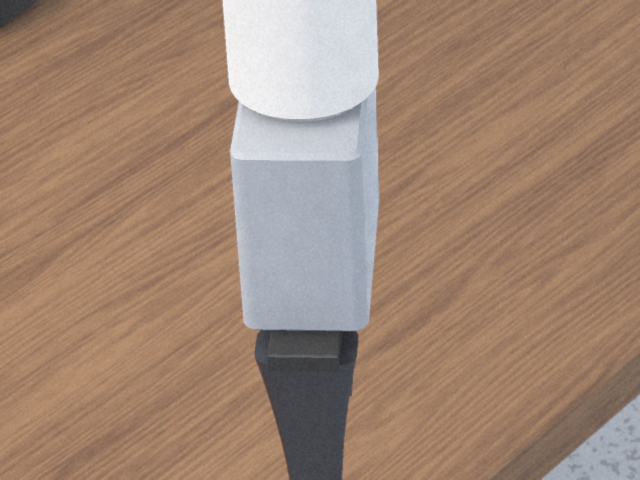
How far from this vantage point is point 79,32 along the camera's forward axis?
1.11 m

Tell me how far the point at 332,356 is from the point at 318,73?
0.08 m

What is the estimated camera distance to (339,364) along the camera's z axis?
65.0 centimetres

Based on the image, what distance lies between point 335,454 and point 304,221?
8.6 centimetres

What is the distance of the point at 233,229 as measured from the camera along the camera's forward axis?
1.00 meters

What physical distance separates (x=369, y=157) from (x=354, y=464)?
10.34 inches

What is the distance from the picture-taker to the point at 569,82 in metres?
1.08

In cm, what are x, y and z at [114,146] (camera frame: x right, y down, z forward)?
(-9.2, -4.2, 104.2)

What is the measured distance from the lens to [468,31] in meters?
1.12

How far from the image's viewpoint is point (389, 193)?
3.339ft

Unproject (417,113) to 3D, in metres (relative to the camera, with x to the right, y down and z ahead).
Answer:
(0.045, -0.058, 1.064)

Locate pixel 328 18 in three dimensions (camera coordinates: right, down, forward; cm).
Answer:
(0.2, -5.8, 60.6)

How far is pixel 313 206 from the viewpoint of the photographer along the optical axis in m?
0.62

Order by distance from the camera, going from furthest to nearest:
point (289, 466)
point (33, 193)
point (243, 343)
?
point (33, 193) > point (243, 343) > point (289, 466)

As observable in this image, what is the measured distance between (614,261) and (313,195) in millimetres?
383

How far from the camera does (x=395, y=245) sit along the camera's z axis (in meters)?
0.99

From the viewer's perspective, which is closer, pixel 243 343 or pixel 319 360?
pixel 319 360

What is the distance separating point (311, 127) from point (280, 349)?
0.213 feet

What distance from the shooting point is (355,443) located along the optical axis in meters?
0.90

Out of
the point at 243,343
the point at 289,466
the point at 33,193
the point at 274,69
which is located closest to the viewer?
the point at 274,69

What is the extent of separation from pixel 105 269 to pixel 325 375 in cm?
33.6

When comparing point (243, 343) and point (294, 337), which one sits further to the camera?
point (243, 343)
